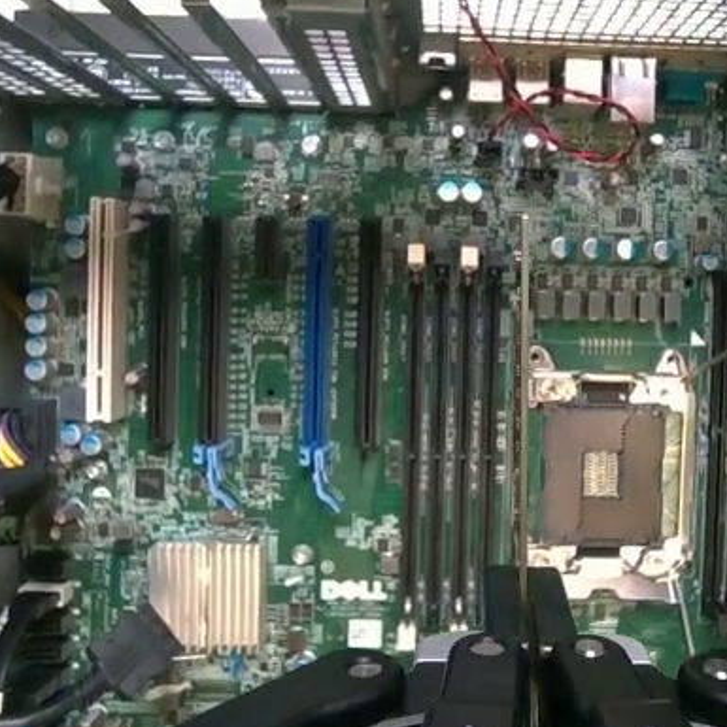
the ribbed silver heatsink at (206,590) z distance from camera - 0.295 meters
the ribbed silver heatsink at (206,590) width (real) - 0.046 meters
